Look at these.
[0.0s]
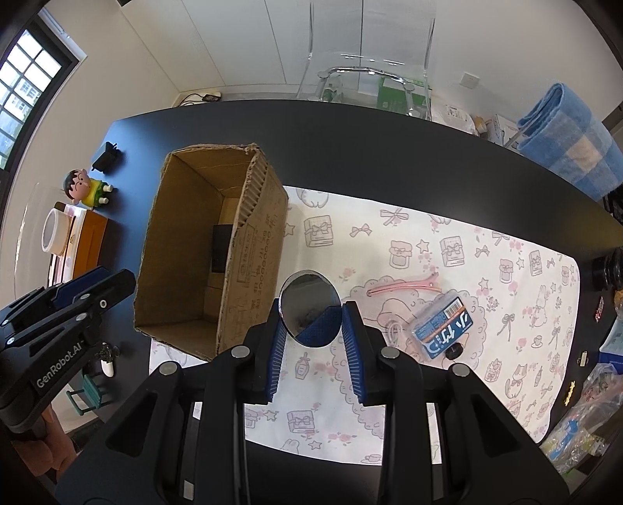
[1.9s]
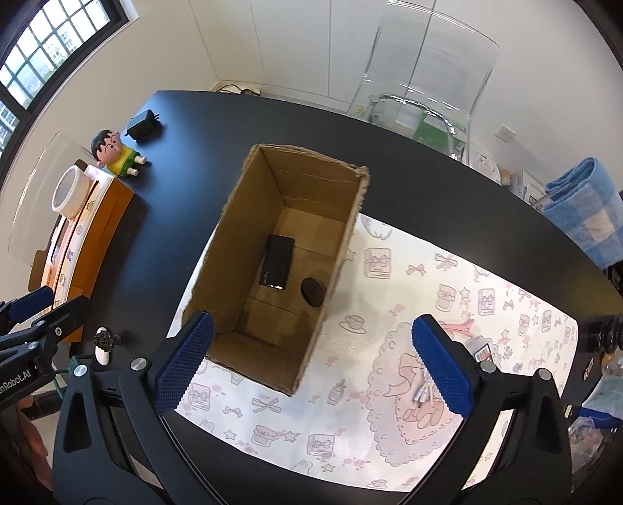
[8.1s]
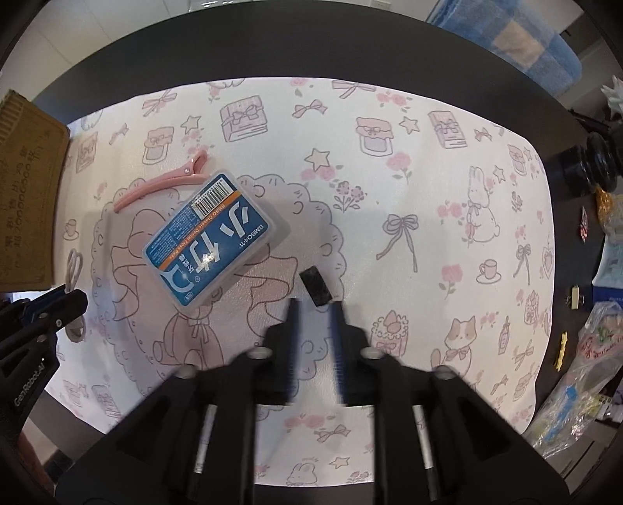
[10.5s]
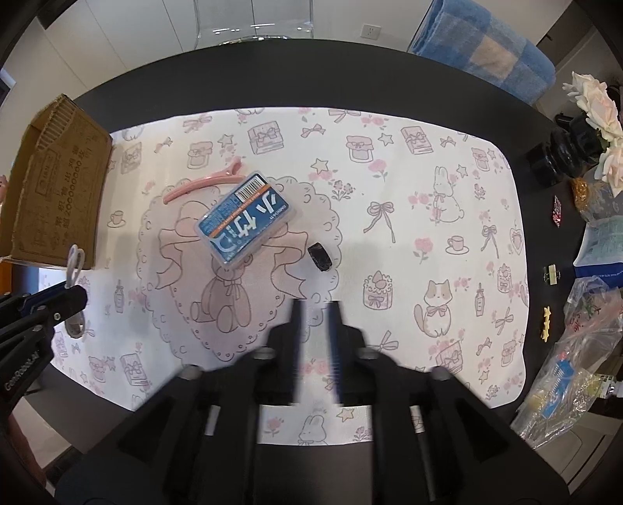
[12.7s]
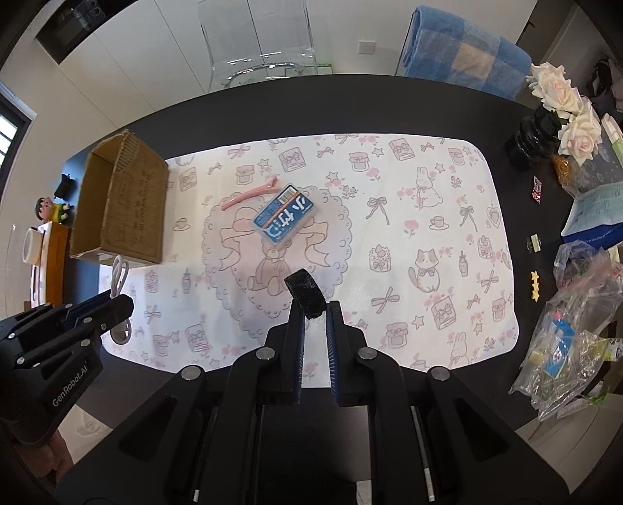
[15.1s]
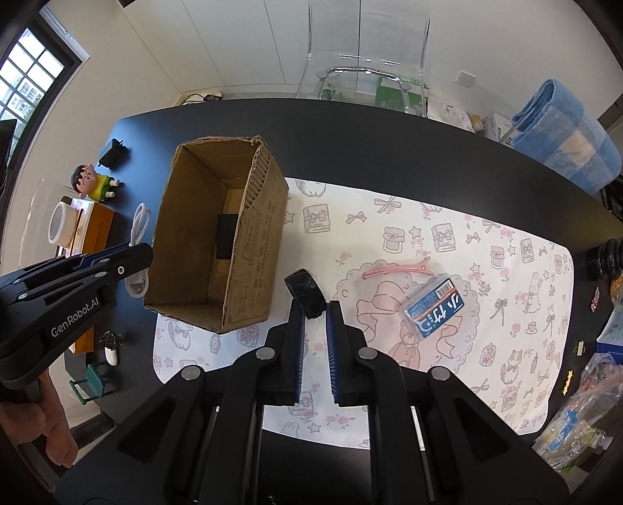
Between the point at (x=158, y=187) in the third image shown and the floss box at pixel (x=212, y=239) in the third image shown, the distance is 0.079 m.
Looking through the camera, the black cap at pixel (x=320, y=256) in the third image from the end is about 0.217 m away.
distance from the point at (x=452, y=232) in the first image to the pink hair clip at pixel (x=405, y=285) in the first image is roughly 0.106 m
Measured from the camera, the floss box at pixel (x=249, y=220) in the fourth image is 0.201 m away.
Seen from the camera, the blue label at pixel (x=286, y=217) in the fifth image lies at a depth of 0.314 m.
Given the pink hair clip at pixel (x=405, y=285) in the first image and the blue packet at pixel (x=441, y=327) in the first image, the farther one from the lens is the pink hair clip.
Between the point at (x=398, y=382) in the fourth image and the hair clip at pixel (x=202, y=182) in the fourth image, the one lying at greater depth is the hair clip at pixel (x=202, y=182) in the fourth image.
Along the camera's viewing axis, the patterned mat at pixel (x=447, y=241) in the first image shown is 0.296 m out.
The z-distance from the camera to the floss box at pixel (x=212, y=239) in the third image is 0.131 m.
